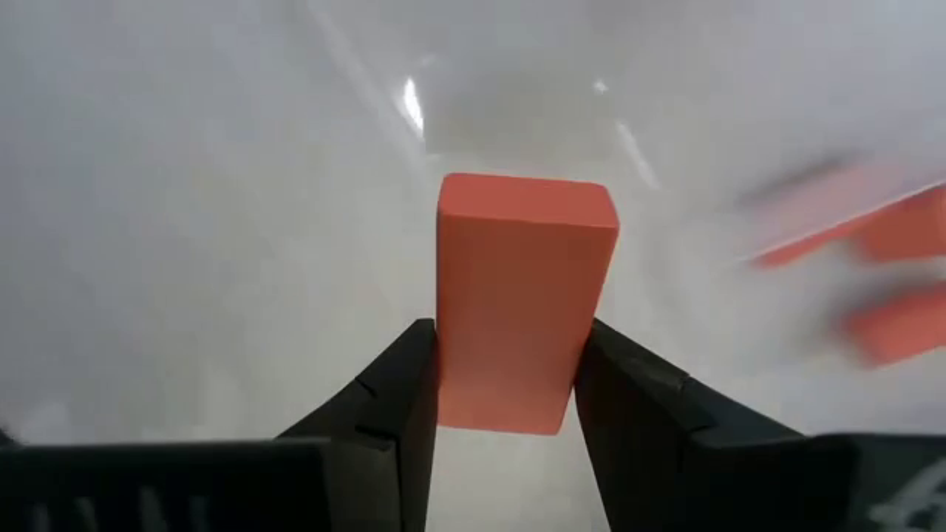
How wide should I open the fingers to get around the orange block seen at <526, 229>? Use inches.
1.1 in
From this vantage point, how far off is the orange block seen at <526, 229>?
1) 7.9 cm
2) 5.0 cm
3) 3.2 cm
1) 7.9 cm
